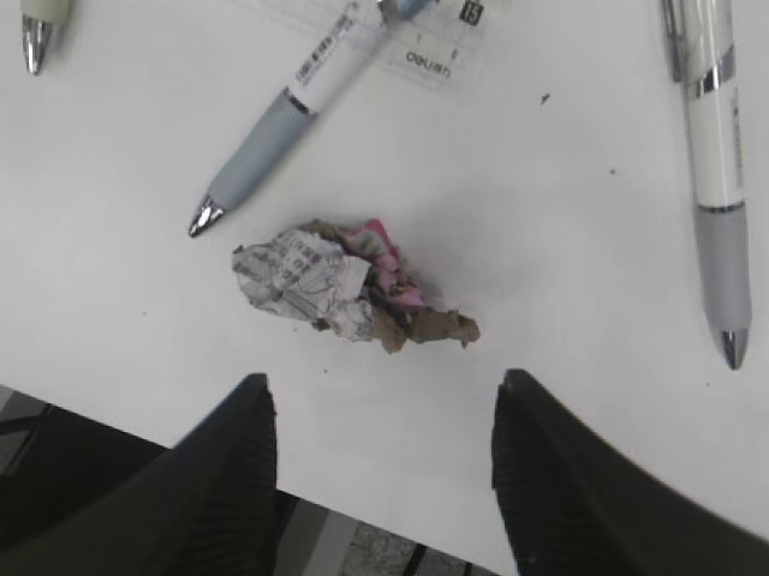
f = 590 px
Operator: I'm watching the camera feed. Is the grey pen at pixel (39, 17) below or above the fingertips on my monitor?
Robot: The grey pen at pixel (39, 17) appears above the fingertips in the image.
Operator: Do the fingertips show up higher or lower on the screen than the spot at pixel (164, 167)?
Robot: The fingertips are lower in the picture.
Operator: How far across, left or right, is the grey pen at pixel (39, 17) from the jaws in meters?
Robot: 0.092 metres to the left, roughly.
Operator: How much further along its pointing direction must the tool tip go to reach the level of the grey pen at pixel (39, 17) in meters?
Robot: It's 0.079 metres.
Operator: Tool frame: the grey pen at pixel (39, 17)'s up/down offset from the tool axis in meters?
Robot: Roughly 0.068 metres up.
